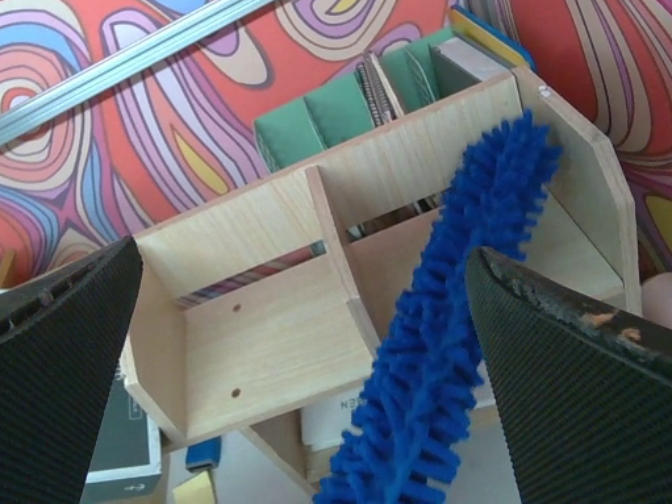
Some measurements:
How much lateral travel brings the tool tip in line with the duster located at (454, 307), in centimetres? Return JSON. Use signs: + is right.
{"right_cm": 9.2}

How far in the gripper's pointing direction does the bookshelf located at (270, 320) lie beyond the fingertips, in centimetres? Return JSON.
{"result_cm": 13.9}

Whether the bookshelf located at (270, 320) is to the gripper's right. Return JSON.
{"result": false}

Compute the distance along the gripper's forward axis from the finger tips to the duster located at (454, 307). [centimetres] Return JSON.
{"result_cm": 7.1}

